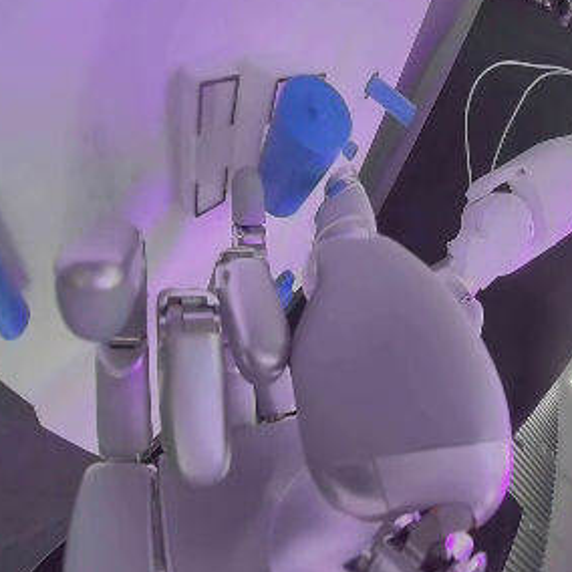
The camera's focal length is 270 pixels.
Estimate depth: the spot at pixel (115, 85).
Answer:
6.9 cm
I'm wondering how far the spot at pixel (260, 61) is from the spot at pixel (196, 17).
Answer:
4.2 cm
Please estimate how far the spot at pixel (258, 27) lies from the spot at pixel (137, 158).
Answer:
6.8 cm
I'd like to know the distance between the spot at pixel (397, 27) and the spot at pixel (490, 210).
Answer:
20.6 cm
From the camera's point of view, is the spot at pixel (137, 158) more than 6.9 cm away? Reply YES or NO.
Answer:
YES
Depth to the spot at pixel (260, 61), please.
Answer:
11.0 cm
